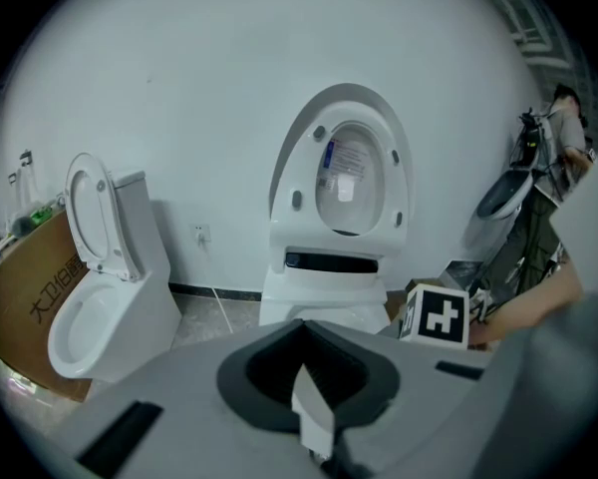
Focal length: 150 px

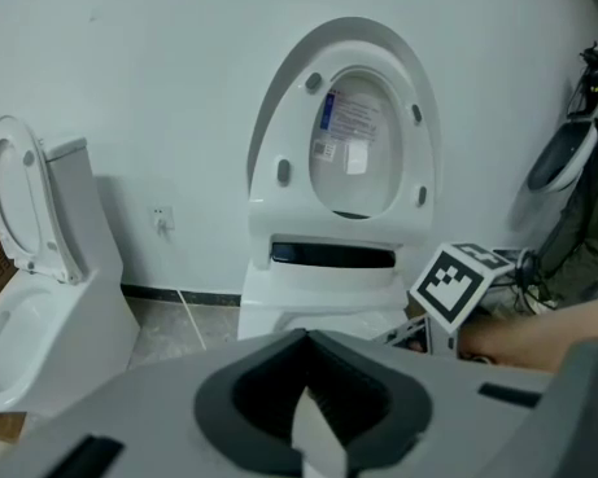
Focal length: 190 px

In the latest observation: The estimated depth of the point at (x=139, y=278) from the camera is 69.2 cm.
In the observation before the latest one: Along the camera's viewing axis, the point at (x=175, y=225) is 54.8 cm out.
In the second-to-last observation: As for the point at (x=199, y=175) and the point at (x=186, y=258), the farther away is the point at (x=186, y=258).
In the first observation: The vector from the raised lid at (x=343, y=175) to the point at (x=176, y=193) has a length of 60.9 cm.
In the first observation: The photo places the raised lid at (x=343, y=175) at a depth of 41.5 cm.
